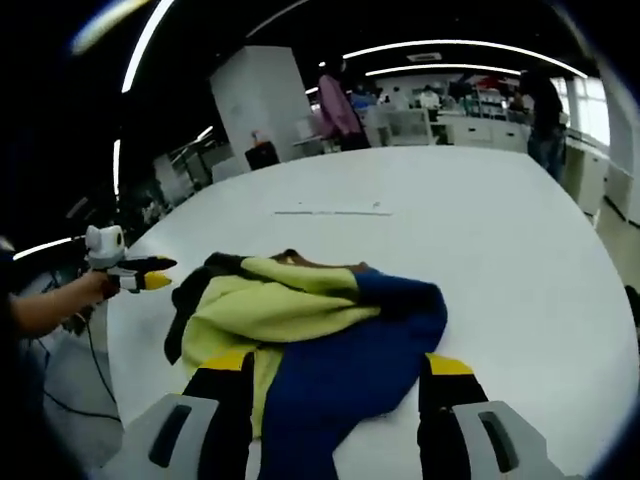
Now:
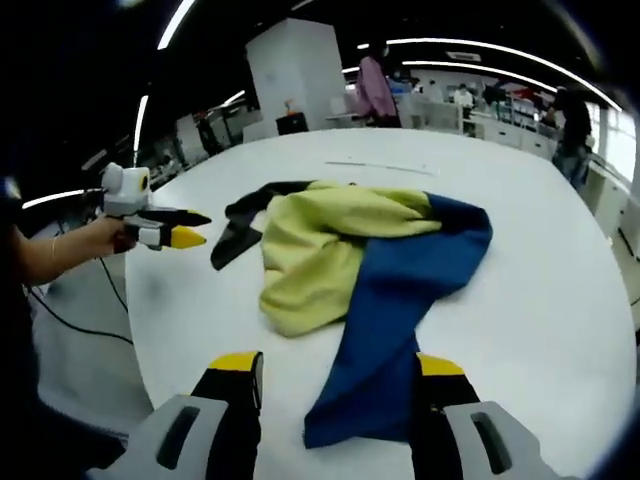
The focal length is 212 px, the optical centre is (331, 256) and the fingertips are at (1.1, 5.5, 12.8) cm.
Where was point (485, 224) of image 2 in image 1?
[438, 306]
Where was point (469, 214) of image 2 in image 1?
[415, 295]
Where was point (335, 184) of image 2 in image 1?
[264, 264]
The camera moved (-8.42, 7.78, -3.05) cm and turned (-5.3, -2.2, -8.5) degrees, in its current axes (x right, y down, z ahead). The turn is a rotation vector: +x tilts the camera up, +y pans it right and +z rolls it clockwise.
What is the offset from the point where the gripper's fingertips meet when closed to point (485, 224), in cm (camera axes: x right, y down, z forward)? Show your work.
Same point in image 1: (438, 306)
Lens distortion: too large to triangulate
Depth ≈ 19.8 cm
Right of the camera ≈ 18.0 cm
Down from the camera ≈ -3.7 cm
From the fingertips = (right, down, depth) − fingertips = (18.0, -3.7, 19.8) − (1.1, 5.5, 12.8) = (16.9, -9.2, 7.0) cm
If I closed now, would that point be between the fingertips? no
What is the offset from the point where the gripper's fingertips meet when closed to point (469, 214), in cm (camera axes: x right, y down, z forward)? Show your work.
Same point in image 1: (415, 295)
Lens distortion: too large to triangulate
Depth ≈ 20.7 cm
Right of the camera ≈ 16.2 cm
Down from the camera ≈ -4.9 cm
From the fingertips = (right, down, depth) − fingertips = (16.2, -4.9, 20.7) − (1.1, 5.5, 12.8) = (15.1, -10.4, 7.9) cm
If I closed now, would that point be between the fingertips? no
